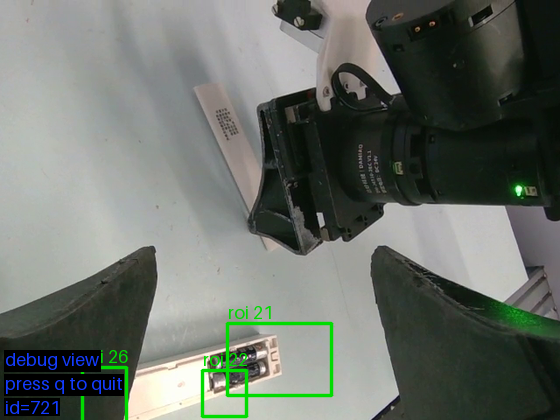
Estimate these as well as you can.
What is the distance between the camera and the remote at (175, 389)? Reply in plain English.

Close to 22.7 centimeters.

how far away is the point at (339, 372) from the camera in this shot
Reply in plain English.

34.1 centimeters.

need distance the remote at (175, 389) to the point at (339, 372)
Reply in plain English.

16.8 centimeters or so.

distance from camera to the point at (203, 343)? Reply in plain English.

Approximately 26.9 centimeters.

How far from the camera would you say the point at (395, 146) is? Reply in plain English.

It's about 19.9 centimeters away.

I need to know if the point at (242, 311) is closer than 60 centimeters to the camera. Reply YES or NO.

YES

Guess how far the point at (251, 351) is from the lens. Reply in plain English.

It's 26.7 centimeters away.

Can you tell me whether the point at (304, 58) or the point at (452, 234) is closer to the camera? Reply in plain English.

The point at (304, 58), it seems.

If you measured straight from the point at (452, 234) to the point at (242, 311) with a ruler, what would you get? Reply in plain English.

Looks like 35.1 centimeters.

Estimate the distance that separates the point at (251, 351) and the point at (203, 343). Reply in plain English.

Looks like 3.5 centimeters.

